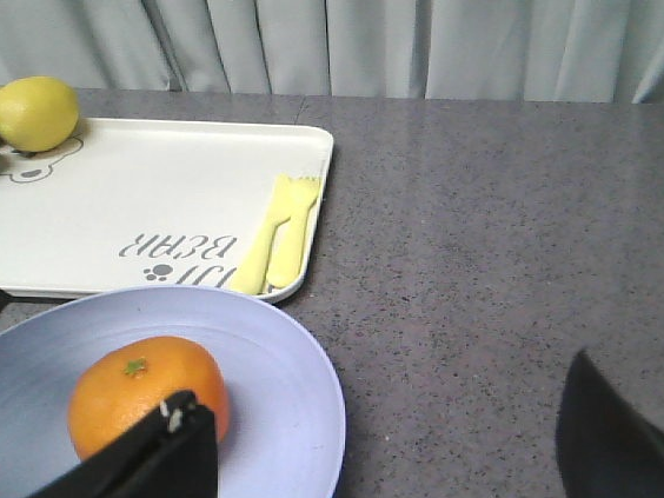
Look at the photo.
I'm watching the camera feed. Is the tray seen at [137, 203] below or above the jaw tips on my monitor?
above
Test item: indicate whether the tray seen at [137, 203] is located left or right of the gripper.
left
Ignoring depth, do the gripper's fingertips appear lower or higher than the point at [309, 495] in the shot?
higher
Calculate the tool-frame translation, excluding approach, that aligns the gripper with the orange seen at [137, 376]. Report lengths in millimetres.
113 millimetres to the left and 71 millimetres down
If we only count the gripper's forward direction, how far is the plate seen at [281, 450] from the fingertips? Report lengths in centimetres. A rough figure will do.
15 centimetres
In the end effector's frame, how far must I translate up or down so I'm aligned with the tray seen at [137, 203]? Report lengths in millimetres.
50 millimetres down
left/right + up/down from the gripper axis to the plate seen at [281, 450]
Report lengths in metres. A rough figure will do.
0.05 metres to the left and 0.13 metres down
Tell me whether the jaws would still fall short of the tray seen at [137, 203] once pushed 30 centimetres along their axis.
yes
